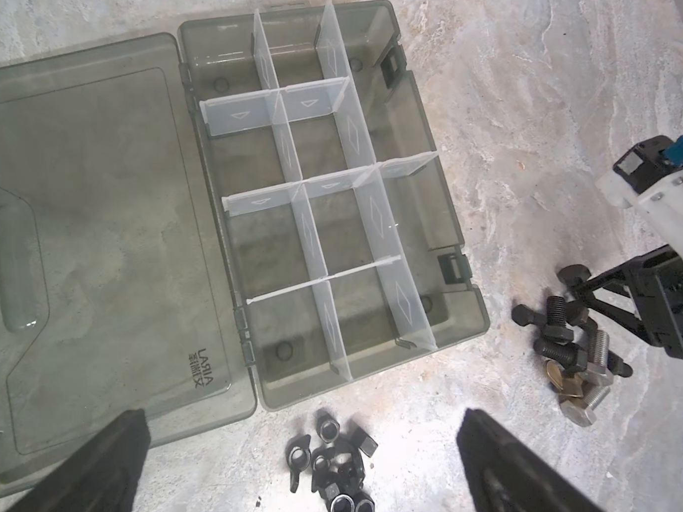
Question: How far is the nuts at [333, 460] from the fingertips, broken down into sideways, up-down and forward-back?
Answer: 28 millimetres to the right, 201 millimetres down and 110 millimetres forward

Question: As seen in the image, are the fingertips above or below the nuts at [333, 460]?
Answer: above

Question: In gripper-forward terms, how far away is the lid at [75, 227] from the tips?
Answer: 189 millimetres

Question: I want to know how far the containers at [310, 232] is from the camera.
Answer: 275 millimetres

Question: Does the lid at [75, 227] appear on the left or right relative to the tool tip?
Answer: left

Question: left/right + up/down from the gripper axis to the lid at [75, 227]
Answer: 186 millimetres to the left and 32 millimetres down

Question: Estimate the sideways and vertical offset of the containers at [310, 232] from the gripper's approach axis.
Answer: 8 millimetres to the right and 36 millimetres down

